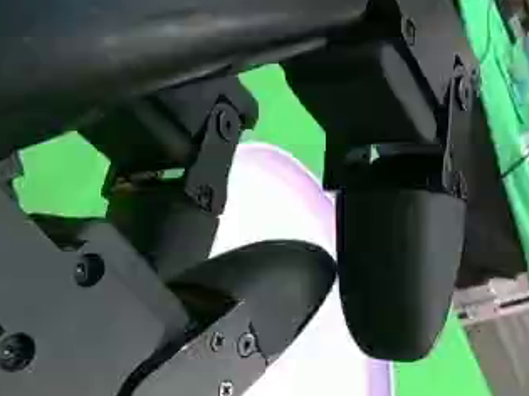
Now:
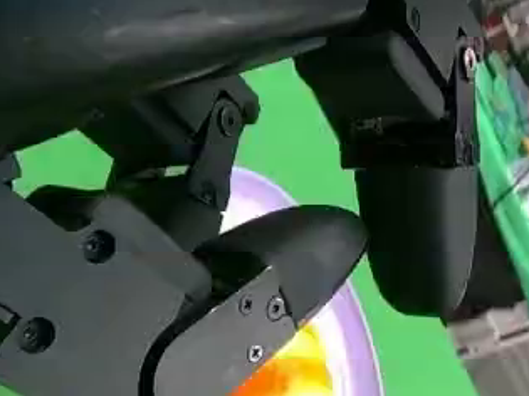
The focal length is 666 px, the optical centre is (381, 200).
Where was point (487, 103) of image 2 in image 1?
[505, 69]
